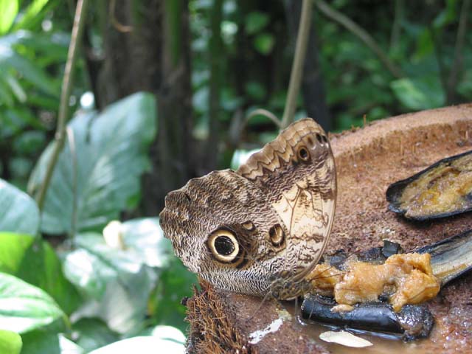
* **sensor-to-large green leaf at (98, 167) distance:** 31.5 in
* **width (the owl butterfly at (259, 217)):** 3.3 in
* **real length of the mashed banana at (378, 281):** 2.7 in
